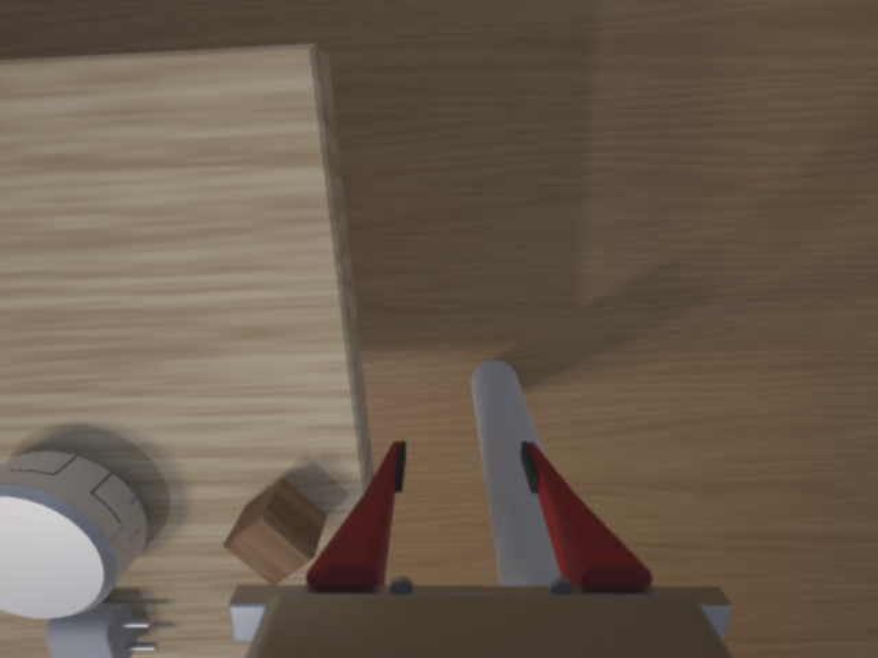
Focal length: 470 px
[INFO] the can L/R of the gripper: left
[INFO] the charger L/R of the gripper: left
[INFO] the spot at (29, 384) L/R of the gripper: left
[INFO] the block L/R of the gripper: left
[INFO] the spot at (220, 570) L/R of the gripper: left
[INFO] the spot at (73, 361) L/R of the gripper: left
[INFO] Image-frame vertical shift to point the jaws at the block: down
